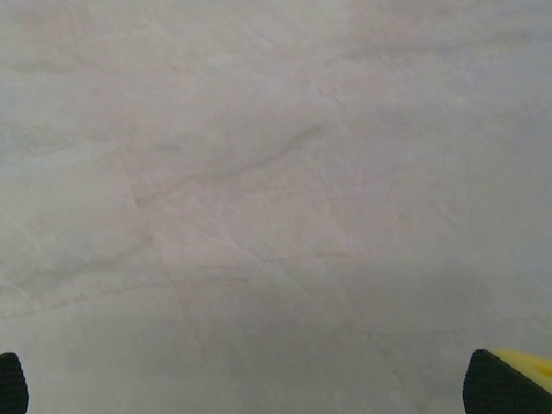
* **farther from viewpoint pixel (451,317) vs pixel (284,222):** pixel (284,222)
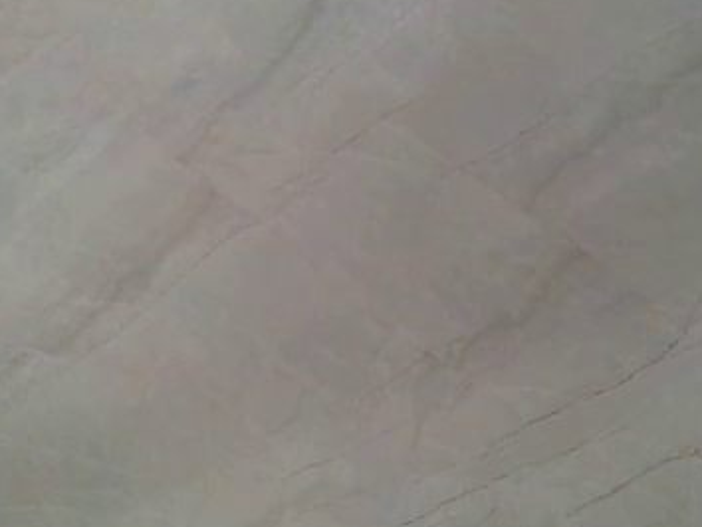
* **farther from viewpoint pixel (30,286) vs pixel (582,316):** pixel (30,286)
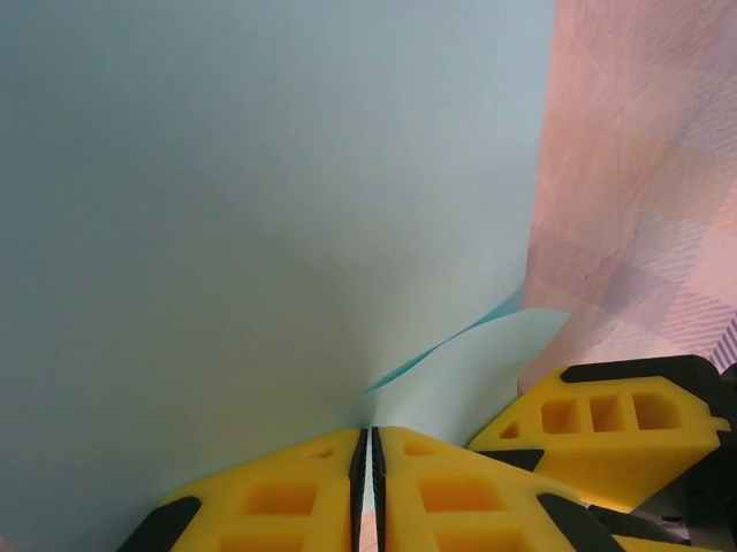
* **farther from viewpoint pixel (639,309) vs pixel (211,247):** pixel (639,309)
